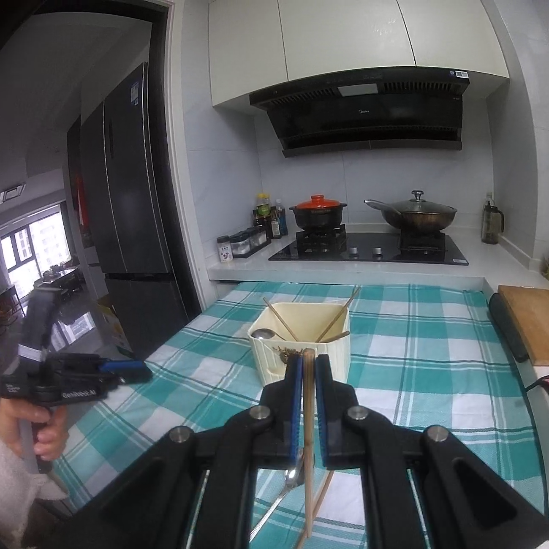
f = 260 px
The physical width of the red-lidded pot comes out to 7.9 inches.
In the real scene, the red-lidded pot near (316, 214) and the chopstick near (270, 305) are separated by 24.3 inches, point to point.
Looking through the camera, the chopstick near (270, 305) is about 19.6 inches away.
